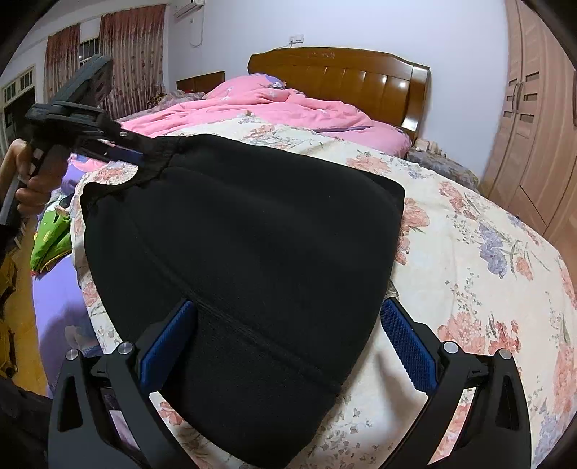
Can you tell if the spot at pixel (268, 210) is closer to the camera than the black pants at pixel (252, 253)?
no
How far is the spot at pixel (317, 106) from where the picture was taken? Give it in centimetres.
Approximately 130.7cm.
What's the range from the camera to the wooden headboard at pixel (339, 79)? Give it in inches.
About 55.6in from the camera.
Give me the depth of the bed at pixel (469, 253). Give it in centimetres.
Maybe 22.1cm.
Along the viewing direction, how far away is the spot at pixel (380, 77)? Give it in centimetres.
Estimated at 122.9cm.
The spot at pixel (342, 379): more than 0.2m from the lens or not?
no
